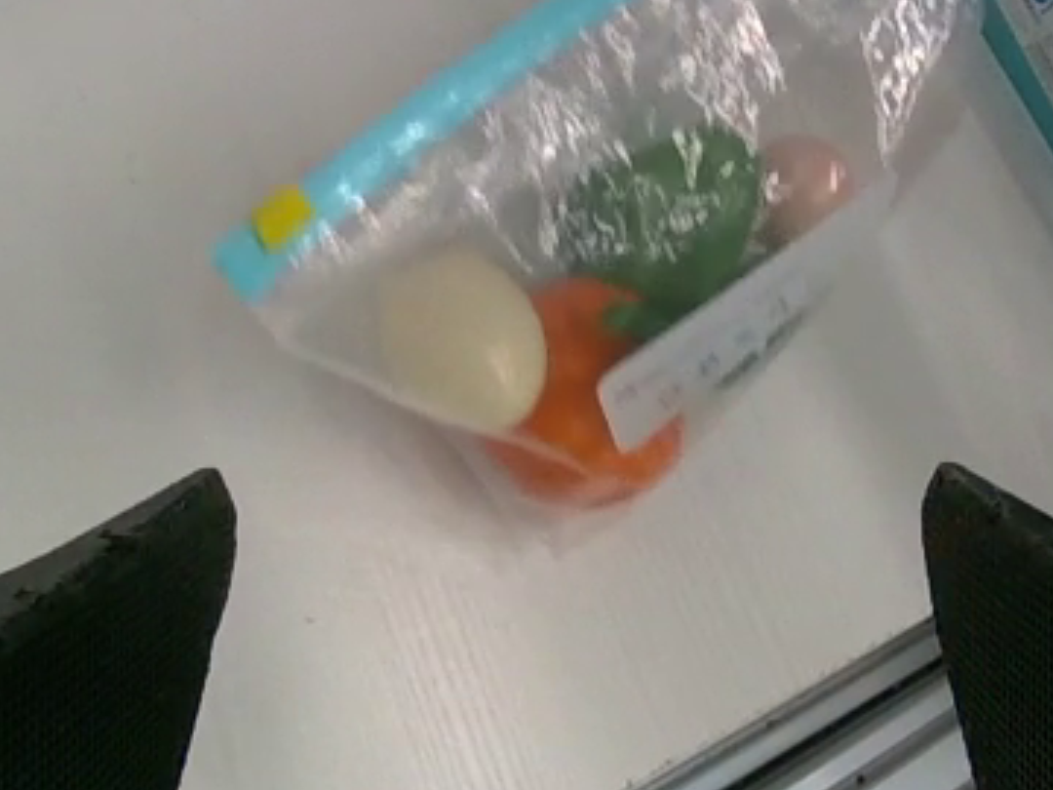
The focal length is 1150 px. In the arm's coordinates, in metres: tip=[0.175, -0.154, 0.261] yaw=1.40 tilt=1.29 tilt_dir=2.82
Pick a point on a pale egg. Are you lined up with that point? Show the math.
Pale egg: pixel (460, 335)
Spot straight below the gripper: (215, 674)
Gap right in the picture ≈ 0.041 m
Gap up in the picture ≈ 0.087 m
Picture right, in the arm's axes = (cos(yaw), sin(yaw)) = (cos(1.40), sin(1.40)) = (0.170, 0.985)
Picture up, in the arm's axes = (-sin(yaw), cos(yaw)) = (-0.985, 0.170)
Move = gap right * picture right + gap up * picture up = 0.041 * (0.170, 0.985) + 0.087 * (-0.985, 0.170) = (-0.079, 0.055) m
Target = tip + move = (0.175, -0.154) + (-0.079, 0.055) = (0.096, -0.099) m
Distance to move = sqrt((-0.079)^2 + 0.055^2) = 0.096 m
Lined up (within 0.02 m)? 0.096 >= 0.02, so no
